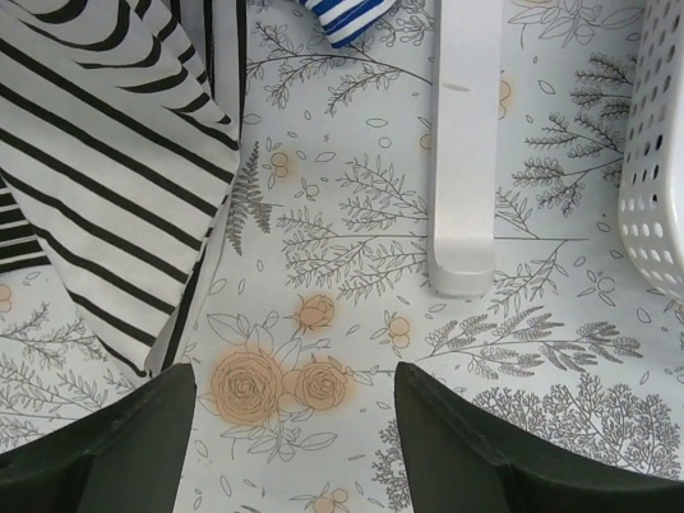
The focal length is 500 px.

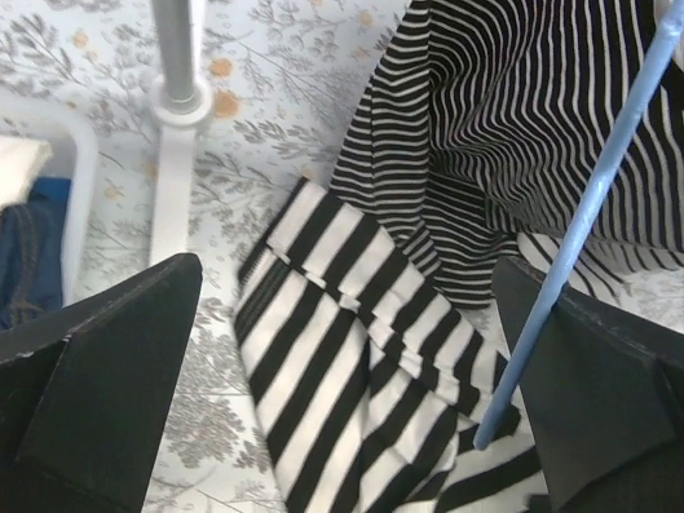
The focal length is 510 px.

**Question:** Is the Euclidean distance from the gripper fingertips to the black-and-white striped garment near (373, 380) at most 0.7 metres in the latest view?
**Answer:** yep

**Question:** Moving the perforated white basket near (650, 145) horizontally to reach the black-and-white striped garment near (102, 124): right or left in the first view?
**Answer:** left

